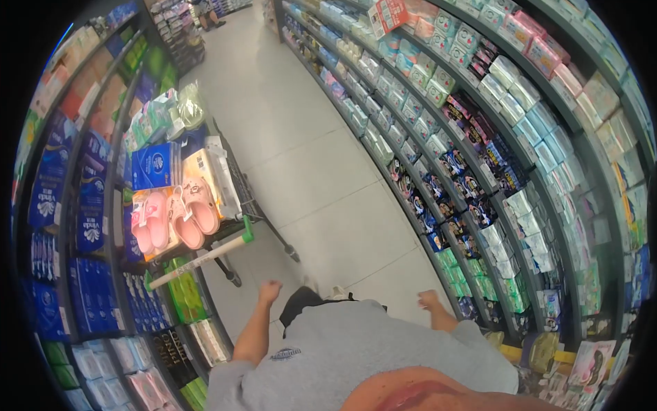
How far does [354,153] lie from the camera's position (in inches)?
66.19

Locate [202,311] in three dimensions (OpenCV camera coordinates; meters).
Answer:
(-0.895, 0.727, 1.178)

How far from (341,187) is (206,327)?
1.465 metres

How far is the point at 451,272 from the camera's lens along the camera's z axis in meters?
1.170

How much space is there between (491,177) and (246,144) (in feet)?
6.849

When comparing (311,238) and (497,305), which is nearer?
(497,305)

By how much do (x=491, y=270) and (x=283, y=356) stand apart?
107.4cm

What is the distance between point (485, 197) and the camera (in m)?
0.821

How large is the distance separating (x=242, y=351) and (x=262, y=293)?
22.2 cm

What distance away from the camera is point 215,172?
2.336ft

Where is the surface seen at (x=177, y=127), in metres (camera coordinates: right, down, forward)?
(-0.590, -0.310, 0.639)

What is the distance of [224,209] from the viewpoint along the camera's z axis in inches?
25.95

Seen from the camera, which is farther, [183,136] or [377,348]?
[183,136]

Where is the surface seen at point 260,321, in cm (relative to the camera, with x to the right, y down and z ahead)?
(-17.0, 28.2, 44.9)

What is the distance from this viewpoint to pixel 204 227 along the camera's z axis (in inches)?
23.22

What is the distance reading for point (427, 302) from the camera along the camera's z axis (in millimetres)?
606

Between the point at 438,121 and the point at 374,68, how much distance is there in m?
0.549

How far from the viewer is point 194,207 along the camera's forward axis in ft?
2.001

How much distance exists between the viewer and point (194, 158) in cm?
66.2

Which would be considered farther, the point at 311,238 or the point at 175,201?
the point at 311,238

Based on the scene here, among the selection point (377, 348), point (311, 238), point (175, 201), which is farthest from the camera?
point (311, 238)

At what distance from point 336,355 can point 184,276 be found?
56.33 inches

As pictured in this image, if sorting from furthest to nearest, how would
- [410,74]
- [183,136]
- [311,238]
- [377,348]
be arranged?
[311,238]
[410,74]
[183,136]
[377,348]
